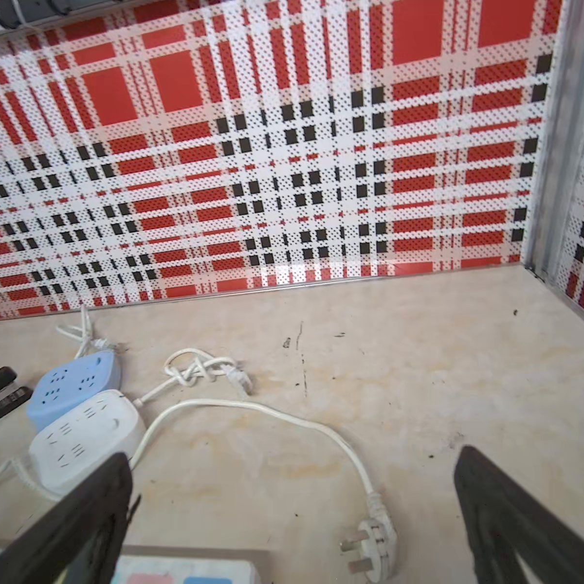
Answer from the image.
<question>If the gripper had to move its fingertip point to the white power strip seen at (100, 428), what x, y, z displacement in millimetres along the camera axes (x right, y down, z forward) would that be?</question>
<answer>(-201, 94, 254)</answer>
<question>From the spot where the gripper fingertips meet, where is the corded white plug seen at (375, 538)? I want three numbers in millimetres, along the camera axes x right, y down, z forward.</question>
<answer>(60, 111, 127)</answer>
